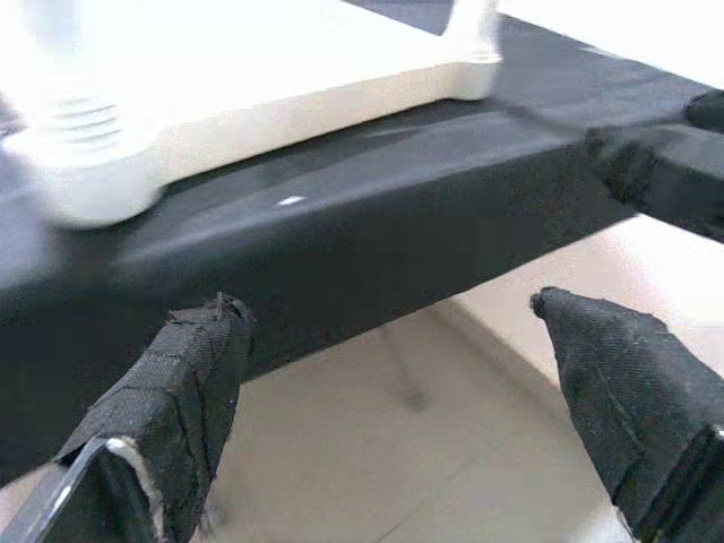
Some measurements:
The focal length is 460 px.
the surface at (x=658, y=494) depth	2.6 inches
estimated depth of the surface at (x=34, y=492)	2.1 inches
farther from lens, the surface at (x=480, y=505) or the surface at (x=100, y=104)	The surface at (x=480, y=505)
